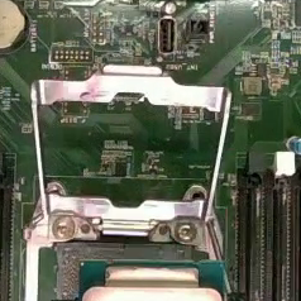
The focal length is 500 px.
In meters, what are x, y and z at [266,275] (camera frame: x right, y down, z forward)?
(0.044, 0.047, 0.197)

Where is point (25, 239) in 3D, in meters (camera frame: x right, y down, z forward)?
(-0.048, 0.034, 0.194)

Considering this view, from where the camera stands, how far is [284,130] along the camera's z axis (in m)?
0.201

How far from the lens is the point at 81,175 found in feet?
0.646

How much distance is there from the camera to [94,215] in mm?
191

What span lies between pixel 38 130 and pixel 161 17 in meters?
0.066

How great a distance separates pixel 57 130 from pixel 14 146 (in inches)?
0.71

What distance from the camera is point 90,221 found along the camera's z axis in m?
0.192

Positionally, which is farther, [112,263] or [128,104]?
[128,104]

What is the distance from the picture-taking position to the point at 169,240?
194 millimetres

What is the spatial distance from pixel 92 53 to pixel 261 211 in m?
0.089

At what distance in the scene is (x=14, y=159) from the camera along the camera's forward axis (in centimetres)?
19.5

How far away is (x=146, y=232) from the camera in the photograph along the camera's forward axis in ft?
0.634

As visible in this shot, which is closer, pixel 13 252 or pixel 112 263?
pixel 112 263

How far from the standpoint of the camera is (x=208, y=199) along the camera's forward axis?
0.641 feet

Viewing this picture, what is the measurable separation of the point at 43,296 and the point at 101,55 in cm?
9.6
